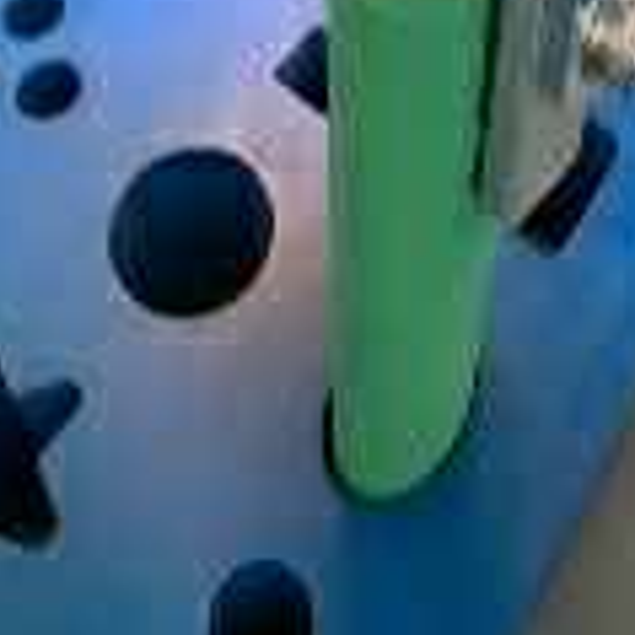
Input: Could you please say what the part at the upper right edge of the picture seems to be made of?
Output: It seems to be made of metal.
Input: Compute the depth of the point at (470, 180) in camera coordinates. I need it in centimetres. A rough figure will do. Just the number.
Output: 13
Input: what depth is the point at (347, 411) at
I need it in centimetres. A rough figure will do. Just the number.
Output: 18
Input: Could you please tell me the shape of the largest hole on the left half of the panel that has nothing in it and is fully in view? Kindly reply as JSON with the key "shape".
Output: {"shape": "round"}
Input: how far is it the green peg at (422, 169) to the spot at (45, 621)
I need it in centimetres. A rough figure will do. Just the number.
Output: 11
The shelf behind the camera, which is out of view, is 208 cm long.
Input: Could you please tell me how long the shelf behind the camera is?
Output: 208 cm
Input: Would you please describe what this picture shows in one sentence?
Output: A green rod sits in a hole in a blue panel that has several other cut-outs of different shapes, with a metallic-looking part beside the rod at the upper right.
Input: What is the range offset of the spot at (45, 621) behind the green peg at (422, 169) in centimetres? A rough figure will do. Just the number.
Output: 6
